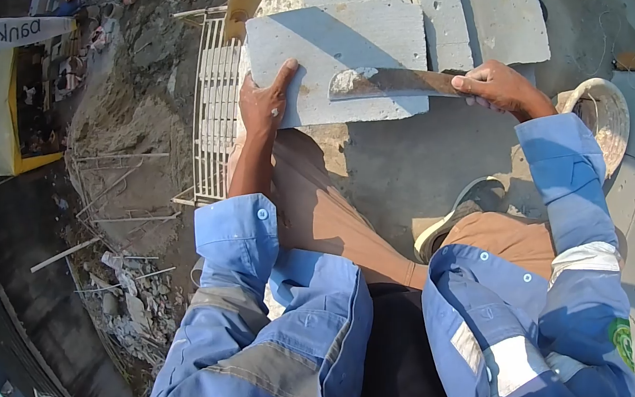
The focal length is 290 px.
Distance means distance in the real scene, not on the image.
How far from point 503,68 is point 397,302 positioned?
37.0cm

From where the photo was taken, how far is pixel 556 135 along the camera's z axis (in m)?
0.273

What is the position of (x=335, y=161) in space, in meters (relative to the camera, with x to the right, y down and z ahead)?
(0.043, -0.090, 0.705)

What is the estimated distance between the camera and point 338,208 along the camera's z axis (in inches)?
19.76

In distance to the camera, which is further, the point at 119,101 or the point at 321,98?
the point at 119,101

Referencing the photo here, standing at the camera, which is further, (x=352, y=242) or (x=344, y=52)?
(x=352, y=242)

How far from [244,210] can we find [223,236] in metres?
0.046

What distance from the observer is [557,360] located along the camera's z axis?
6.08 inches

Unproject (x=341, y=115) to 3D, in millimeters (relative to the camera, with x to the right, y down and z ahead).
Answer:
(37, -133, 456)

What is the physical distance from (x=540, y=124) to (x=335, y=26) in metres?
0.339

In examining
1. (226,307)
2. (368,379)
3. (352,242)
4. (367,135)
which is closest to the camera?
(368,379)

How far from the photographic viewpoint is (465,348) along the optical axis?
0.622 feet

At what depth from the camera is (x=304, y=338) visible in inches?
9.98

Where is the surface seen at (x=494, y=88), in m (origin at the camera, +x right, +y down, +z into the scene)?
(0.247, -0.160, 0.339)

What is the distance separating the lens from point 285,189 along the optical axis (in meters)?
0.494

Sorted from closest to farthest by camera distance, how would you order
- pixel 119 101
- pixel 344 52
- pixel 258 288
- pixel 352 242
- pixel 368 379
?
pixel 368 379
pixel 258 288
pixel 344 52
pixel 352 242
pixel 119 101

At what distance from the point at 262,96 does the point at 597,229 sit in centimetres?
50.6

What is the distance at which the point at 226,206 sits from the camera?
1.273 ft

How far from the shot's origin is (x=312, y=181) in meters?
0.507

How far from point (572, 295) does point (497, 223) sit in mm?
339

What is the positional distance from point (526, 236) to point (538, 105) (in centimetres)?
24.1

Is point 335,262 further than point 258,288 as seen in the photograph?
Yes

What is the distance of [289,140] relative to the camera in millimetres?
529
